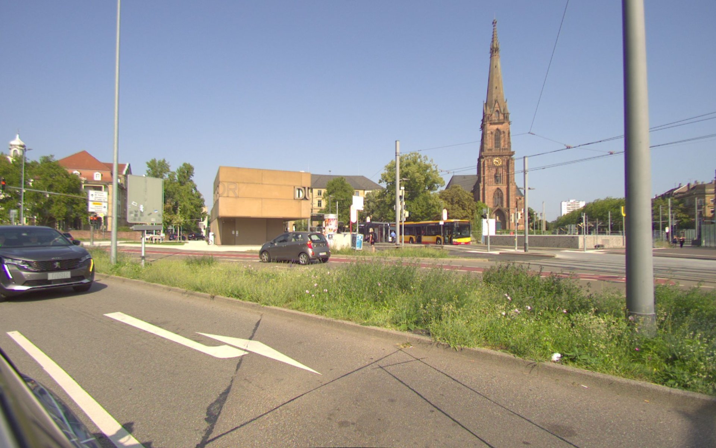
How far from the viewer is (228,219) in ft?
123

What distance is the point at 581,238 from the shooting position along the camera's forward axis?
37776 millimetres

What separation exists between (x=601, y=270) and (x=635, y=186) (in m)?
12.5

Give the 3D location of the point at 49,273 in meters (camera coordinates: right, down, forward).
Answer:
(-7.01, 1.15, 8.61)

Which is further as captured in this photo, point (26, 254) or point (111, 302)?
point (26, 254)

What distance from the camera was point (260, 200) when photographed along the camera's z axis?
122 feet

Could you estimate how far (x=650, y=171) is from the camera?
15.3 feet

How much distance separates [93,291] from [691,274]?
19.1 m

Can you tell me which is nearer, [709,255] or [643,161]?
[643,161]

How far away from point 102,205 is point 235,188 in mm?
18689

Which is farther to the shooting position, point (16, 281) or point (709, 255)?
point (709, 255)

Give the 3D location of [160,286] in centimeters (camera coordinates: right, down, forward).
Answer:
(-467, 151, 902)

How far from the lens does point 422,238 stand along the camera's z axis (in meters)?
45.8

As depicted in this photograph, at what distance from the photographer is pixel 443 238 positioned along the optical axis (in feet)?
138

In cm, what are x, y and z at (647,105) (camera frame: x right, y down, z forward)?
(380, -146, 478)

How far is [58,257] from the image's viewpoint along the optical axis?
28.3ft

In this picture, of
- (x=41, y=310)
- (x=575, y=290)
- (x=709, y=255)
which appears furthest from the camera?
(x=709, y=255)

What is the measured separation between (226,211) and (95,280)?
82.1ft

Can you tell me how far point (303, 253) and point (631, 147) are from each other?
13.2m

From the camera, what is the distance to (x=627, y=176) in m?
4.80

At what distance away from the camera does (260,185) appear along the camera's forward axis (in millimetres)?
37146

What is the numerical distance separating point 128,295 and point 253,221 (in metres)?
32.3

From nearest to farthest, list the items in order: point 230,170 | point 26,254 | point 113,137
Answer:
1. point 26,254
2. point 113,137
3. point 230,170
